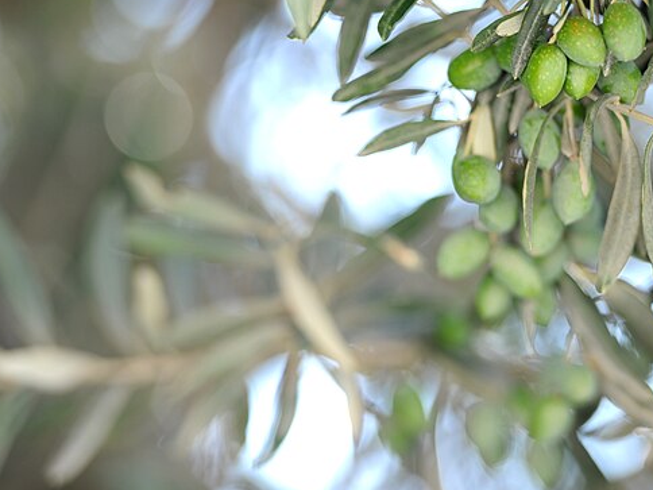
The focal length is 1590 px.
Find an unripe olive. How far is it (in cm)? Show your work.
Pixel: (571, 195)
Edge pixels: (570, 162), (571, 223)
Span in pixels = √((571 - 570)² + (223 - 162)²) = 61 px
Physical span ≈ 1.9 cm
Distance from the camera = focal length × physical span / span in pixels = 1590 × 1.9 / 61 = 49.5 cm
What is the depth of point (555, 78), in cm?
44.0
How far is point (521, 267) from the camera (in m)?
0.536
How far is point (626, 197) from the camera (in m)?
0.480
